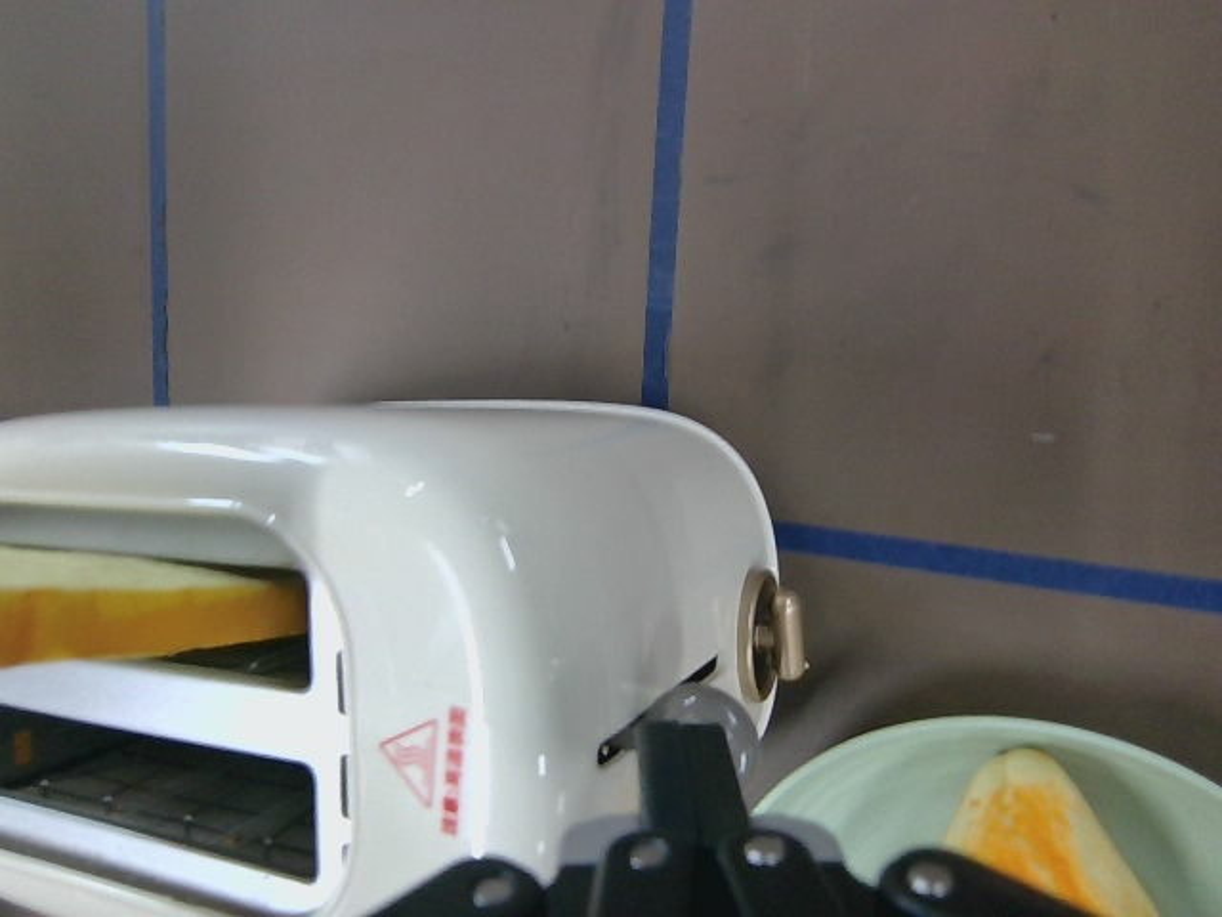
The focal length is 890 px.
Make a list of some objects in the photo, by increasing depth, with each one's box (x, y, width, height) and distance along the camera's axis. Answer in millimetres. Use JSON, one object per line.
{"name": "bread slice", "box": [0, 546, 307, 119], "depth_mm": 155}
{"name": "white toaster", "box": [0, 403, 800, 512], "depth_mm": 163}
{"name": "bread slice", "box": [945, 749, 212, 168], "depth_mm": 255}
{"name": "light green plate", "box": [756, 716, 466, 201], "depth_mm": 294}

